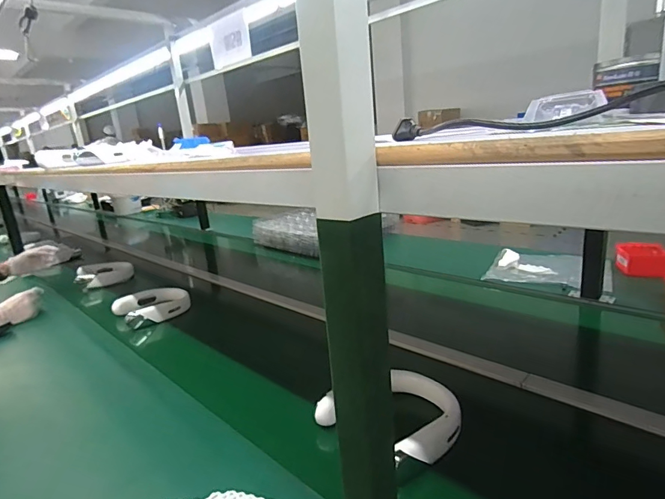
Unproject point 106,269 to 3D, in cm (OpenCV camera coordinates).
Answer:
(-91.7, 7.9, 167.0)

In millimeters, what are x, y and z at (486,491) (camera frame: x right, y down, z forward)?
(280, 440, 749)

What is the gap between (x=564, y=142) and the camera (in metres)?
0.250

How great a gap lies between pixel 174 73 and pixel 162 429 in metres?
1.964

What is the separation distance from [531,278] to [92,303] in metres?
1.548

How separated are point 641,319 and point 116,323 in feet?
4.830

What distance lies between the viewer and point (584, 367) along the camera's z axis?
1120mm

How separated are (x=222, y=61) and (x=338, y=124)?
183.0 centimetres

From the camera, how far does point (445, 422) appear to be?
621 mm

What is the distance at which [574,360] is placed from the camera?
1148 mm

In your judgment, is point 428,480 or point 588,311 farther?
point 588,311

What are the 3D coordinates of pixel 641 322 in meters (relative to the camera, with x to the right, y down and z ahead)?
(0.795, 0.188, 1.059)

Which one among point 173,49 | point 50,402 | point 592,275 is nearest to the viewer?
point 50,402

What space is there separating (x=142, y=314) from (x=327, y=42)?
1.045m

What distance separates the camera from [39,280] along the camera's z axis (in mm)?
1814

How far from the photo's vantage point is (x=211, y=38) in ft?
6.538

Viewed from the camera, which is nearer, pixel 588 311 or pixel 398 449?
pixel 398 449

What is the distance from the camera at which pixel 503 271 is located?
4.196ft

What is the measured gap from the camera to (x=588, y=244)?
41.08 inches

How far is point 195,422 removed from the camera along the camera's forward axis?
2.506ft

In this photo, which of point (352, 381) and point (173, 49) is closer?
point (352, 381)

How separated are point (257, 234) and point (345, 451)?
1610 millimetres

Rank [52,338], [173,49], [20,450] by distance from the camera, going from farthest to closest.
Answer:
[173,49] → [52,338] → [20,450]
